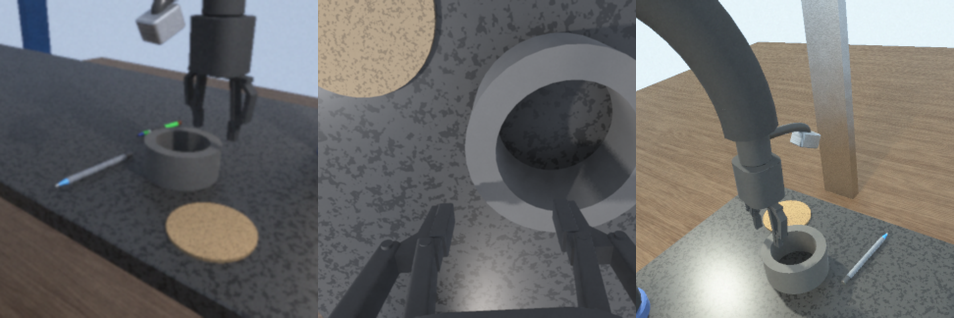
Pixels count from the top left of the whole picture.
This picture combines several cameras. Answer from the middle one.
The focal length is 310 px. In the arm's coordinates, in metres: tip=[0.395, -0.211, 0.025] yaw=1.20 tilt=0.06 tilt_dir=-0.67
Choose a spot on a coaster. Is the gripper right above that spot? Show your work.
Coaster: pixel (350, 41)
Spot straight below the gripper: (503, 190)
Offset right in the image ~ -0.083 m
Offset up in the image ~ 0.074 m
Image right, in the arm's axes = (cos(yaw), sin(yaw)) = (cos(1.20), sin(1.20)) = (0.362, 0.932)
Image up, in the arm's axes = (-sin(yaw), cos(yaw)) = (-0.932, 0.362)
Move = offset right * image right + offset up * image up = -0.083 * (0.362, 0.932) + 0.074 * (-0.932, 0.362) = (-0.099, -0.051) m
Goal = tip + move = (0.395, -0.211) + (-0.099, -0.051) = (0.296, -0.262) m
Length of the move = sqrt((-0.099)**2 + (-0.051)**2) = 0.111 m
Lined up (within 0.02 m)? 0.111 >= 0.02, so no
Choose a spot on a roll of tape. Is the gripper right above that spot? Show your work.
Roll of tape: pixel (591, 178)
Spot straight below the gripper: (503, 190)
Offset right in the image ~ 0.057 m
Offset up in the image ~ -0.009 m (as if seen from straight overhead; perspective puts the point's pixel above the landing spot)
Image right, in the arm's axes = (cos(yaw), sin(yaw)) = (cos(1.20), sin(1.20)) = (0.362, 0.932)
Image up, in the arm's axes = (-sin(yaw), cos(yaw)) = (-0.932, 0.362)
Move = offset right * image right + offset up * image up = 0.057 * (0.362, 0.932) + (-0.009) * (-0.932, 0.362) = (0.029, 0.050) m
Goal = tip + move = (0.395, -0.211) + (0.029, 0.050) = (0.424, -0.161) m
Length of the move = sqrt(0.029**2 + 0.050**2) = 0.058 m
Lined up (within 0.02 m)? 0.058 >= 0.02, so no
